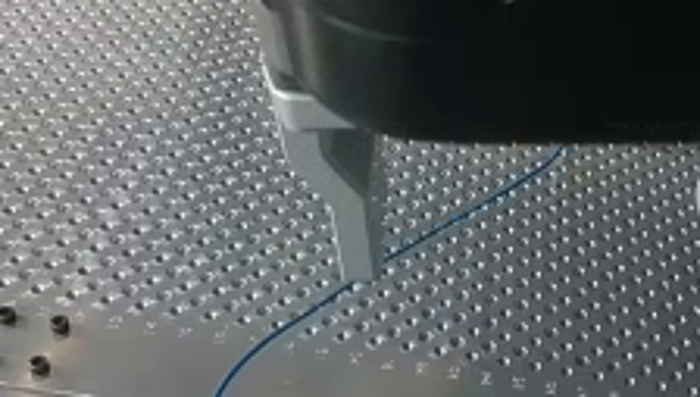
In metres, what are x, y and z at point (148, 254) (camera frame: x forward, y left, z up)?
(0.615, 0.125, -0.035)

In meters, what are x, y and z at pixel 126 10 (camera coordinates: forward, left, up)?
(0.820, 0.181, 0.154)

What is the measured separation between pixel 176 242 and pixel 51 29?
258 millimetres

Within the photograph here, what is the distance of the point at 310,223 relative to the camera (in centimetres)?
64.9

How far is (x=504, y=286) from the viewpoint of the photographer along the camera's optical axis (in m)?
0.622

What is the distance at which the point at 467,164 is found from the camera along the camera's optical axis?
0.715 meters

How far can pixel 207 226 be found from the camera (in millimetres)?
638

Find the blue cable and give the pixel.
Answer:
[267, 339]

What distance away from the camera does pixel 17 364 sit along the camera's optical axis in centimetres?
54.4

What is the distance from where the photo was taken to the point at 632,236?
67.1cm

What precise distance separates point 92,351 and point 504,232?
0.919 feet

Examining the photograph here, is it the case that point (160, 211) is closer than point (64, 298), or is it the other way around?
point (64, 298)

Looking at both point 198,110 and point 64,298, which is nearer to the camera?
point 64,298

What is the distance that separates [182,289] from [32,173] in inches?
5.68

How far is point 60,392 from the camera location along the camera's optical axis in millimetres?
534

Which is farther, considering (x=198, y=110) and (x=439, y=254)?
(x=198, y=110)

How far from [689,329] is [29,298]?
409 millimetres

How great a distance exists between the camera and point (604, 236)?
66.8 centimetres
